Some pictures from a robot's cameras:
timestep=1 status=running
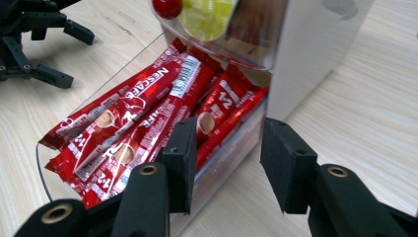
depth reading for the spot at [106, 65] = 31.0 cm
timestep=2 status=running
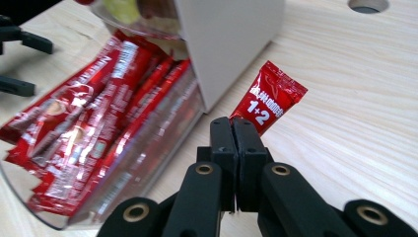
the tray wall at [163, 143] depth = 18.0 cm
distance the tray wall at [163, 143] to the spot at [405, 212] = 19.3 cm
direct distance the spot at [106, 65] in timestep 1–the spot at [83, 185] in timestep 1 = 20.3 cm
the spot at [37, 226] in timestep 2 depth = 19.8 cm
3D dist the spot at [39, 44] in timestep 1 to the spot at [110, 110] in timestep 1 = 30.6 cm
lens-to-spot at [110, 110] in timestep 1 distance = 16.7 cm
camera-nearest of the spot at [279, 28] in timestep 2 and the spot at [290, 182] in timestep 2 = The spot at [290, 182] in timestep 2
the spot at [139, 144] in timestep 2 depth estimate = 15.9 cm
